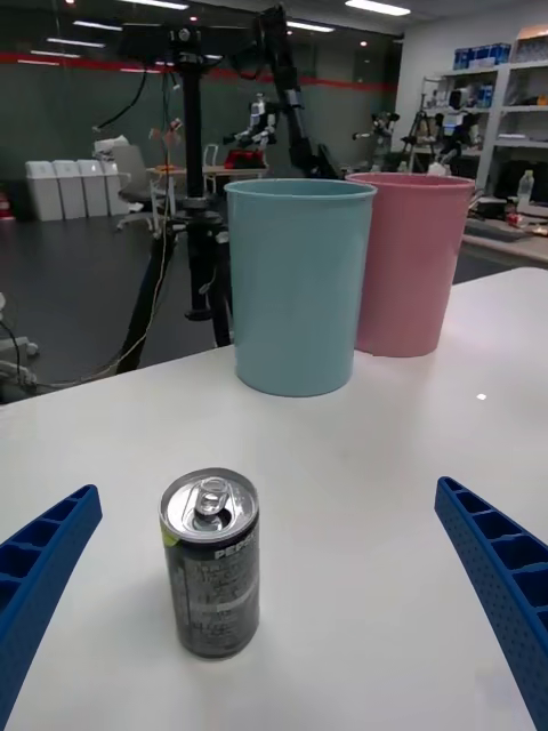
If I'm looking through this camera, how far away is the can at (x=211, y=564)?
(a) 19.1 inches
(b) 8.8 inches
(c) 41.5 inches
(b) 8.8 inches
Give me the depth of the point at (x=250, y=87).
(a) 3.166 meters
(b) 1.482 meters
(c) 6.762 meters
(c) 6.762 meters
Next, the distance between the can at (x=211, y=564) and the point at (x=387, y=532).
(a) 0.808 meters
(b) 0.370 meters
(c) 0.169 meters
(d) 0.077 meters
(c) 0.169 meters
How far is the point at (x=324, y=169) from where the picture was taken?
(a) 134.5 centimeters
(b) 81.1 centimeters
(b) 81.1 centimeters
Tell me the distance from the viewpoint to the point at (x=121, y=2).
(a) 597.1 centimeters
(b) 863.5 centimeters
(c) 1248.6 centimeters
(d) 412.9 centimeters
(a) 597.1 centimeters
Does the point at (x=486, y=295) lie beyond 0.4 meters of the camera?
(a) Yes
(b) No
(a) Yes
